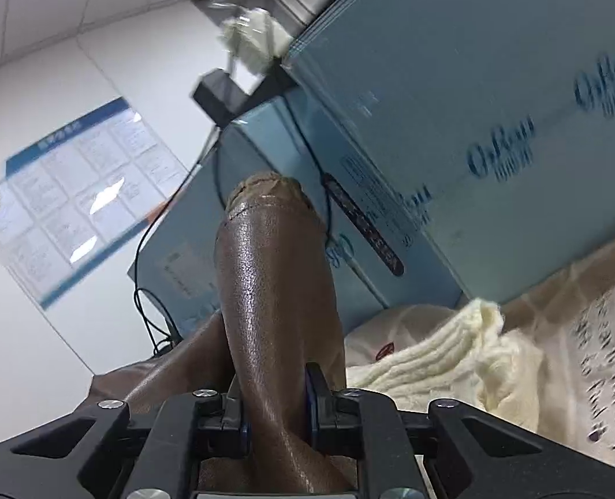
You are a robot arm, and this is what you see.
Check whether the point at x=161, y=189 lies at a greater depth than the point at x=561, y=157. Yes
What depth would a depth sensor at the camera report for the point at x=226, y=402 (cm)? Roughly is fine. 9 centimetres
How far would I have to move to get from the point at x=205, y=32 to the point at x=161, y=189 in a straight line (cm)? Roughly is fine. 158 centimetres
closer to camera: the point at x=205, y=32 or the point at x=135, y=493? The point at x=135, y=493
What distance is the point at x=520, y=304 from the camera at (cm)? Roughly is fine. 30 centimetres
